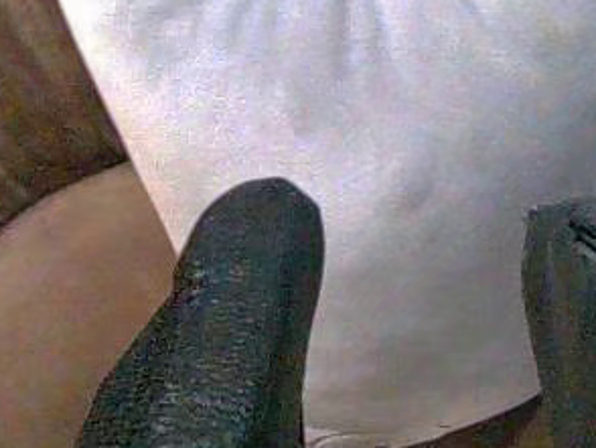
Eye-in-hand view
### How far from the camera would you say the spot at (288, 96) is?
The camera is 28.2 centimetres from the spot at (288, 96).

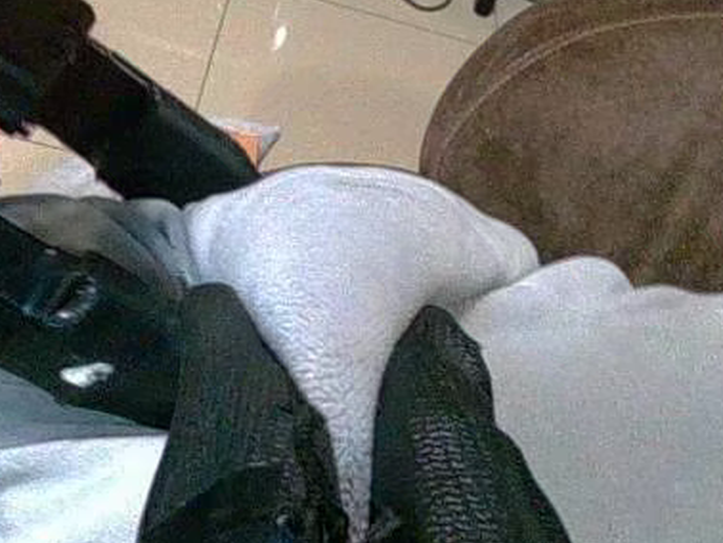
### How far from the camera would you say the spot at (433, 153) is?
The camera is 68.7 centimetres from the spot at (433, 153).

